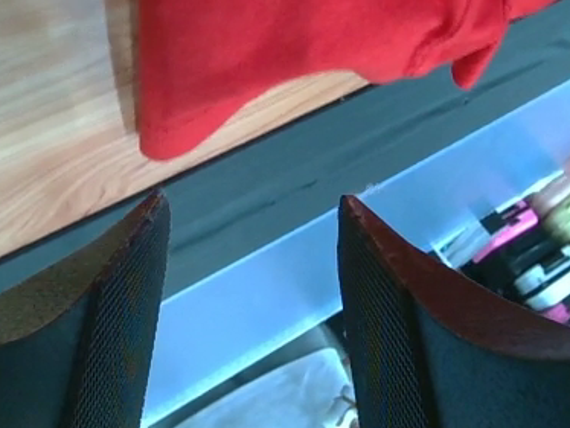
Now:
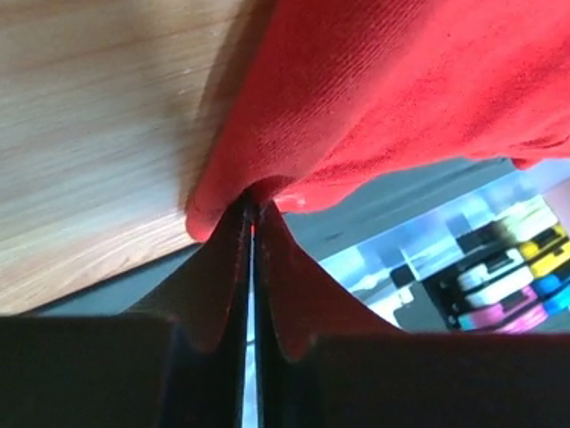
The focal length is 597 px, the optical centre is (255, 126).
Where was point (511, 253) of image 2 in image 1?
[566, 250]
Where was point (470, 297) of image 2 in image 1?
[530, 301]
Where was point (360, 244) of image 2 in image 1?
hidden
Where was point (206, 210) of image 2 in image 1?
[152, 126]
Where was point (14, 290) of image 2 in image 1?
[5, 212]
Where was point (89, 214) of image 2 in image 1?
[47, 123]
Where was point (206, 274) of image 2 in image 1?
on the gripper
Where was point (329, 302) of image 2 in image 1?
on the gripper
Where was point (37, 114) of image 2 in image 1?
out of view
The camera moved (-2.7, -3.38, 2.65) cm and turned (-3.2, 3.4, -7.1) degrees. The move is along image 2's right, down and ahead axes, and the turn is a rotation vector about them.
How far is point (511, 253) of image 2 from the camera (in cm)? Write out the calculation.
Same point in image 1: (566, 250)
Lens distortion: small
Without the rotation = (566, 250) rotated by (3.2, -3.4, 7.1) degrees = (504, 246)
Parallax in x = 504 - 511 = -7 px, too small to triangulate
Depth ≈ 404.6 cm
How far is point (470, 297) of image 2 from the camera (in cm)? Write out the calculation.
Same point in image 1: (530, 301)
Lens distortion: small
Without the rotation = (530, 301) rotated by (3.2, -3.4, 7.1) degrees = (464, 291)
Parallax in x = 464 - 470 = -6 px, too small to triangulate
Depth ≈ 394.1 cm
